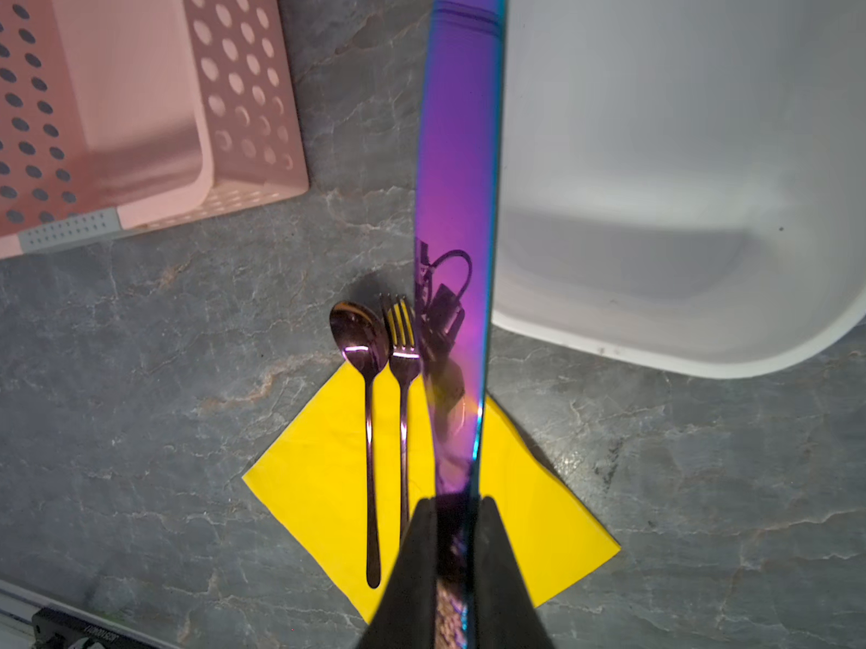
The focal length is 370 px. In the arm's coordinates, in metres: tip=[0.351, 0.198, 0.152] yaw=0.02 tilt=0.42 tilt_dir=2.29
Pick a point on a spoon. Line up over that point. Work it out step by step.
Spoon: at (369, 448)
Where the gripper would land: (510, 363)
Error right in the image ~ -0.097 m
Error up in the image ~ -0.064 m
Image right, in the arm's axes = (cos(yaw), sin(yaw)) = (cos(0.02), sin(0.02)) = (1.000, 0.020)
Image up, in the arm's axes = (-sin(yaw), cos(yaw)) = (-0.020, 1.000)
Move = error right * image right + error up * image up = -0.097 * (1.000, 0.020) + (-0.064) * (-0.020, 1.000) = (-0.096, -0.066) m
New position = tip + move = (0.351, 0.198) + (-0.096, -0.066) = (0.255, 0.132) m
Distance to move = sqrt((-0.096)**2 + (-0.066)**2) = 0.116 m
Lined up before moving (within 0.02 m)? 0.116 >= 0.02, so no
